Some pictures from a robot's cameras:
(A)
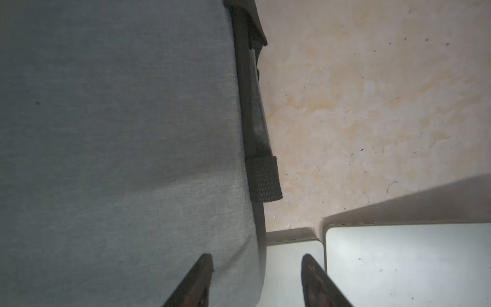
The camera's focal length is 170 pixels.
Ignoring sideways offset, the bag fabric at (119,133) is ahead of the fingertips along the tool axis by 4.3 cm.
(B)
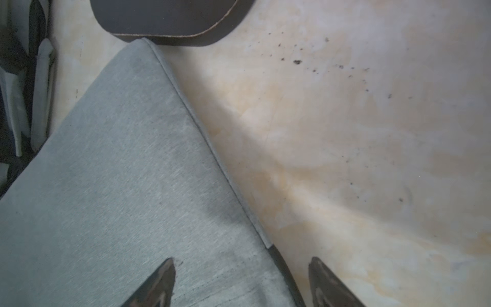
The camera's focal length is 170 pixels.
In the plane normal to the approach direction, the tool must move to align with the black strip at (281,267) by 2.5 cm to the right and 2.2 cm down.
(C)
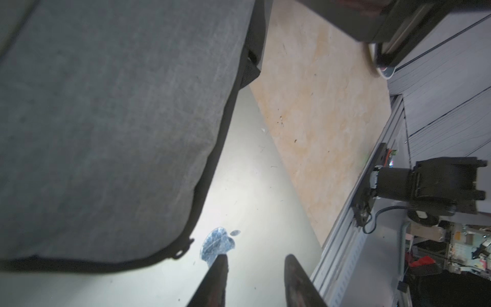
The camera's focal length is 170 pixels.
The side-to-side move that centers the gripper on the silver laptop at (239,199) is 0.9 cm to the left.
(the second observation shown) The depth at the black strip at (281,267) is 11.3 cm.
